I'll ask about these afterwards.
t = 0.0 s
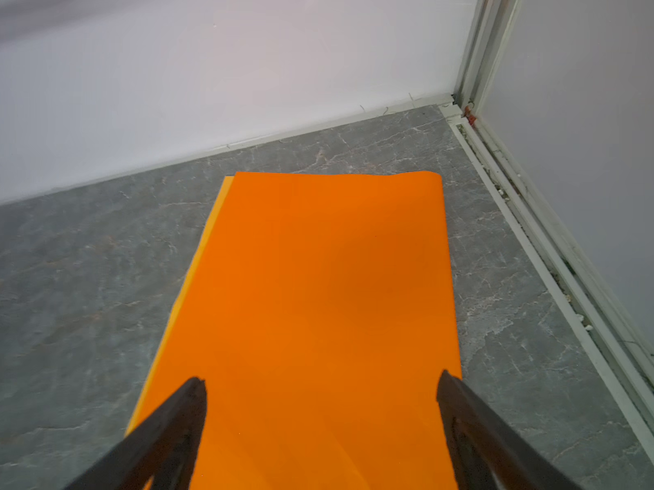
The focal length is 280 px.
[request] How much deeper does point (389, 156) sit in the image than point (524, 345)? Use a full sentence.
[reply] Measured from the camera, point (389, 156) sits behind point (524, 345) by 115 millimeters.
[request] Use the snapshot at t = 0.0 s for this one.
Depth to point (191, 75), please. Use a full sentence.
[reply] The estimated depth of point (191, 75) from the camera is 345 millimeters.
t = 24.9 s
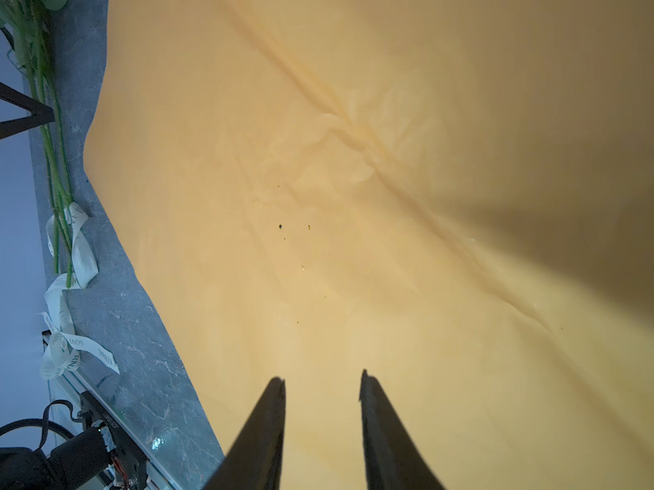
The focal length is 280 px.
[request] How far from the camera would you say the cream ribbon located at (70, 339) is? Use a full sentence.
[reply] The estimated depth of the cream ribbon located at (70, 339) from the camera is 460 millimeters.
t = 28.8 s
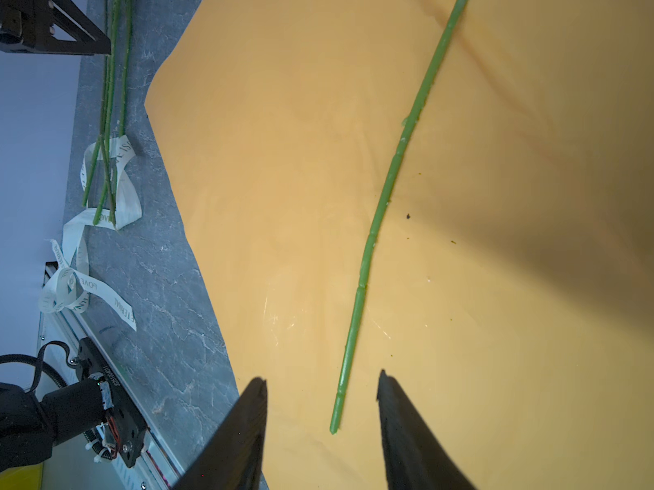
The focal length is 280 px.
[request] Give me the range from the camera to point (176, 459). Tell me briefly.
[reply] Point (176, 459) sits 324 millimeters from the camera.
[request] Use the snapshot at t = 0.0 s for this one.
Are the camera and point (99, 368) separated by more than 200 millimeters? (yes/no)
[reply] Yes
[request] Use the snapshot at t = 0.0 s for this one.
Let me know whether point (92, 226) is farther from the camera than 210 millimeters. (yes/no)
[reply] Yes
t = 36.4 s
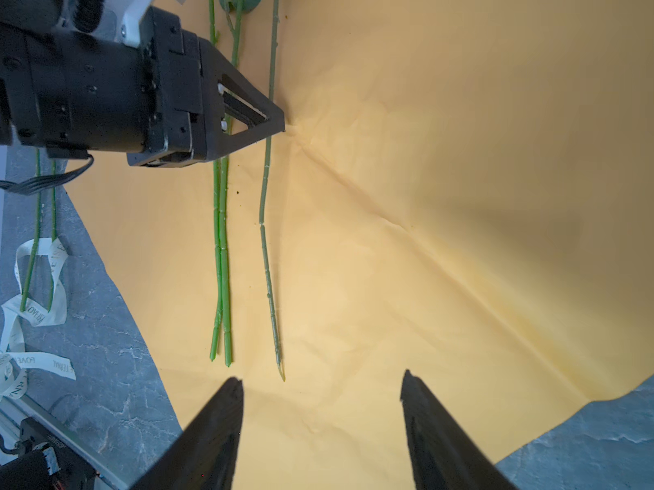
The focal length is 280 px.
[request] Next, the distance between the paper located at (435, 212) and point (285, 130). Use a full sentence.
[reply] A string stretched from the paper located at (435, 212) to point (285, 130) would measure 134 millimeters.
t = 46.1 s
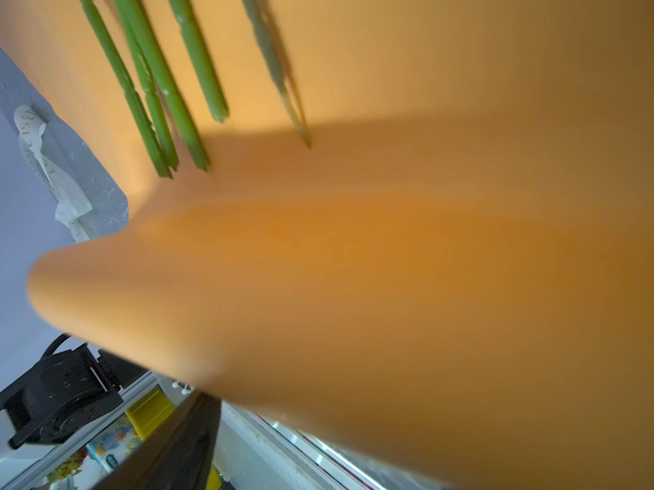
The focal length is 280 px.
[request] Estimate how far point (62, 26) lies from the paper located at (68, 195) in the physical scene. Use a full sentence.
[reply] The real-world distance between the paper located at (68, 195) and point (62, 26) is approximately 263 millimeters.
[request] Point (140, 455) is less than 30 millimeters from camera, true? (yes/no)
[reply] No
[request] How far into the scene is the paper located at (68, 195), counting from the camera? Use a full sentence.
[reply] The distance between the lens and the paper located at (68, 195) is 338 millimeters.
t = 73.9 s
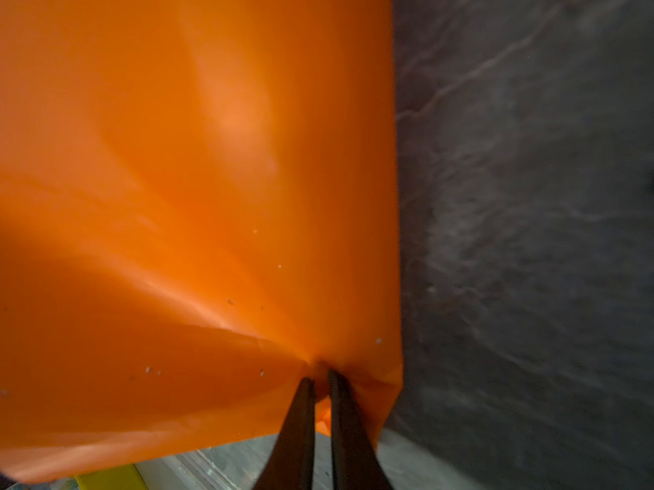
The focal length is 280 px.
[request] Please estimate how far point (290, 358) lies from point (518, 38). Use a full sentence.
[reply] The real-world distance between point (290, 358) and point (518, 38) is approximately 99 millimeters.
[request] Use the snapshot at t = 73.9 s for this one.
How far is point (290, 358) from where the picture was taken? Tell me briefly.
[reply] Point (290, 358) appears at a camera distance of 101 millimeters.
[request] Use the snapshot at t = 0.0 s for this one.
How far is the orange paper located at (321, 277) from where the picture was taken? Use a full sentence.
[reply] The z-distance from the camera to the orange paper located at (321, 277) is 281 millimeters.
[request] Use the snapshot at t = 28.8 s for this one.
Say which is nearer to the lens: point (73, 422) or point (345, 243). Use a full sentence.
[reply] Measured from the camera, the closer of point (73, 422) and point (345, 243) is point (345, 243).
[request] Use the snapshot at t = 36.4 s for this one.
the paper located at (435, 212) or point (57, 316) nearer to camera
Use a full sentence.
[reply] Between the paper located at (435, 212) and point (57, 316), the one closer to the camera is the paper located at (435, 212).
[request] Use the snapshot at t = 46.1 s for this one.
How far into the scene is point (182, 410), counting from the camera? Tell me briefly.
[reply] The camera's distance to point (182, 410) comes out to 78 millimeters.
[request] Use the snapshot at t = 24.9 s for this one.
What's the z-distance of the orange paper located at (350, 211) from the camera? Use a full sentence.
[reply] The orange paper located at (350, 211) has a depth from the camera of 169 millimeters.
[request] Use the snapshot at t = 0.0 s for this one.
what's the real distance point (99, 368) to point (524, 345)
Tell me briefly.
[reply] The estimated distance from point (524, 345) to point (99, 368) is 388 millimeters.
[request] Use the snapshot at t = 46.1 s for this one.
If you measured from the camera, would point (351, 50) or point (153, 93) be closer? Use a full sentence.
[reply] Of point (351, 50) and point (153, 93), the camera is closer to point (351, 50).
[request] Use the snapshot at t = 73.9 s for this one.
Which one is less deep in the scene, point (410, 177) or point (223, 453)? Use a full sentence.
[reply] Comparing point (410, 177) with point (223, 453), the nearer to the camera is point (410, 177).
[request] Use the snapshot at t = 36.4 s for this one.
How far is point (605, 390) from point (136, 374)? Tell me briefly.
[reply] From point (605, 390) to point (136, 374) it is 425 millimeters.
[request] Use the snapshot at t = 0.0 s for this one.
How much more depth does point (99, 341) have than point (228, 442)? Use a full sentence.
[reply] Seen from the camera, point (99, 341) lies further off than point (228, 442) by about 55 millimeters.
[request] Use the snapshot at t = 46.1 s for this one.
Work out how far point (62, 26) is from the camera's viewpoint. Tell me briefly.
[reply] Measured from the camera, point (62, 26) is 150 millimeters away.
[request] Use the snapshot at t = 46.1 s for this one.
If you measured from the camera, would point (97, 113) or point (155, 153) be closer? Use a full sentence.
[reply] Out of point (97, 113) and point (155, 153), closest to the camera is point (155, 153).
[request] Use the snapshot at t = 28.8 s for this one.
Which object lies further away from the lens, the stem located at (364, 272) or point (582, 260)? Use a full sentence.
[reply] Ranking the stem located at (364, 272) and point (582, 260) by depth, the farther comes out as the stem located at (364, 272).
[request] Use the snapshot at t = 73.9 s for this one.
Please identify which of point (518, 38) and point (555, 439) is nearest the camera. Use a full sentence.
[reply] Of point (518, 38) and point (555, 439), the lower depth value goes to point (518, 38).
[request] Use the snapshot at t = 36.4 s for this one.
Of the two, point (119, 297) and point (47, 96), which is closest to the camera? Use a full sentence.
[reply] Of point (47, 96) and point (119, 297), the one nearer the lens is point (47, 96).
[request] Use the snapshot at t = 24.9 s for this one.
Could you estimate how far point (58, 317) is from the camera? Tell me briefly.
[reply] Measured from the camera, point (58, 317) is 492 millimeters away.
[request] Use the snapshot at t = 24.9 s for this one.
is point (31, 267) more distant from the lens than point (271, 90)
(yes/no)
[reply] Yes
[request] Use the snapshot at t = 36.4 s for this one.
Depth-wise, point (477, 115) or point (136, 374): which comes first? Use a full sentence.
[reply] Of point (477, 115) and point (136, 374), nearest the camera position is point (477, 115).
